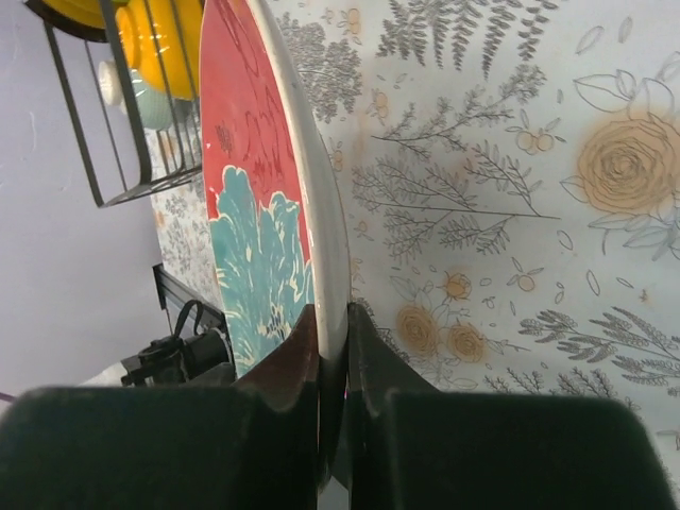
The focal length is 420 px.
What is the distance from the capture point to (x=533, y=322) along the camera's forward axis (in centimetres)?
23.3

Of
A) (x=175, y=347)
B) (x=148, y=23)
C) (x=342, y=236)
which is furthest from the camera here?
(x=175, y=347)

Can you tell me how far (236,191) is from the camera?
247 mm

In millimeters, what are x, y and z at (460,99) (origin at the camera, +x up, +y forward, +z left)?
(90, 233, -67)

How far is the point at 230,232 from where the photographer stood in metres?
0.27

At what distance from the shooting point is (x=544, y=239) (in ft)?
0.71

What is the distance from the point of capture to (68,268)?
2.365ft

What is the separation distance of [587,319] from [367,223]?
162 mm

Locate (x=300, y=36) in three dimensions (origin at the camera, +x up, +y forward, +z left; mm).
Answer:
(174, 323, 31)

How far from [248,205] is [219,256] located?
0.201 ft

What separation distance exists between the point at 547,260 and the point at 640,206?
0.05 meters

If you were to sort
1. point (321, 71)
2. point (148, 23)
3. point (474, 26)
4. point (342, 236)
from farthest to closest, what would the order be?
1. point (148, 23)
2. point (321, 71)
3. point (474, 26)
4. point (342, 236)

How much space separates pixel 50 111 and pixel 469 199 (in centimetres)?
70.2

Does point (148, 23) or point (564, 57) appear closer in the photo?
point (564, 57)

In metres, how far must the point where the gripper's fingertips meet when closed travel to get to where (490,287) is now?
0.14

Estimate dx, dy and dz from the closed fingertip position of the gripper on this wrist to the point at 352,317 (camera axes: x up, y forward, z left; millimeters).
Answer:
(2, -25, -5)

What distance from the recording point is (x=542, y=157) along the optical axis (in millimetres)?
207

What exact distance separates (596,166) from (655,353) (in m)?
0.09

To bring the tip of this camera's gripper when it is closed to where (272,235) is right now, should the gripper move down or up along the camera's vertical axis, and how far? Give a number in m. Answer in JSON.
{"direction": "up", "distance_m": 0.031}

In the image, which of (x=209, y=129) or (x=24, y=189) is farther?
(x=24, y=189)

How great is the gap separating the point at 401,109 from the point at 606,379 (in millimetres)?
193

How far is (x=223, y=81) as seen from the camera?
204 millimetres

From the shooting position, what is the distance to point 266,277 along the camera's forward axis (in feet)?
0.74

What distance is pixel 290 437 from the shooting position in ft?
0.16

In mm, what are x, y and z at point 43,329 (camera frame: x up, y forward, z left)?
(-122, 717, 517)

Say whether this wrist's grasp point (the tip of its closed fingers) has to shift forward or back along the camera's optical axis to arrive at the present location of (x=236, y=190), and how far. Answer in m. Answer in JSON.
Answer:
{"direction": "forward", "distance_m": 0.097}
